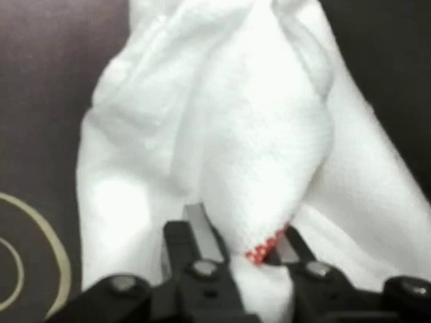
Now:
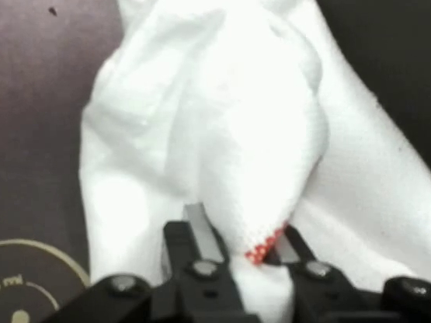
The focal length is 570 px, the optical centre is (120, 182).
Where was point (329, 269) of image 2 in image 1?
moved
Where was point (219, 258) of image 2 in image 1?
moved
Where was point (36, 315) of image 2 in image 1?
out of view
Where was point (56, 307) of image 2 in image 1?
[17, 259]
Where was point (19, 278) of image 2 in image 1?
out of view
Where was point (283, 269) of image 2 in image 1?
moved
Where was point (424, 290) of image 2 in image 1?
on the gripper
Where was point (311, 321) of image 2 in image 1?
on the gripper
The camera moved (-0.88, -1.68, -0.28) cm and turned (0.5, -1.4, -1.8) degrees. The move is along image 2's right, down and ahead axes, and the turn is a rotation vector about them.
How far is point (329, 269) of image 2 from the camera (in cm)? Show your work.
Match in image 1: it moved, so can't triangulate
Estimated depth ≈ 13.3 cm
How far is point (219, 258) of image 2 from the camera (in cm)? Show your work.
Match in image 1: it moved, so can't triangulate
Estimated depth ≈ 13.9 cm
